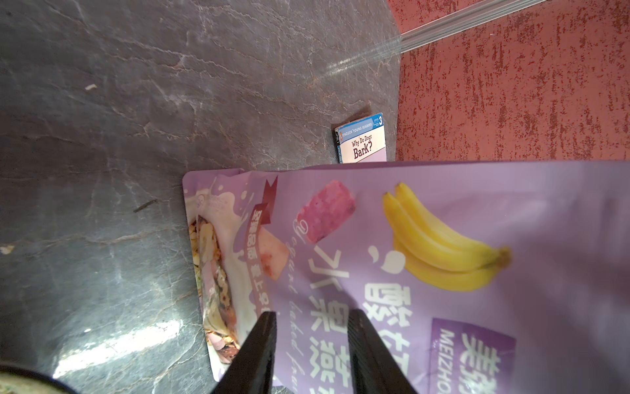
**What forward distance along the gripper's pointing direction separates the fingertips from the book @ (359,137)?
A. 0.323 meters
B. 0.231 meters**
A

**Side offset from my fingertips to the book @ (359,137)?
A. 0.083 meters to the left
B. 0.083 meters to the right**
B

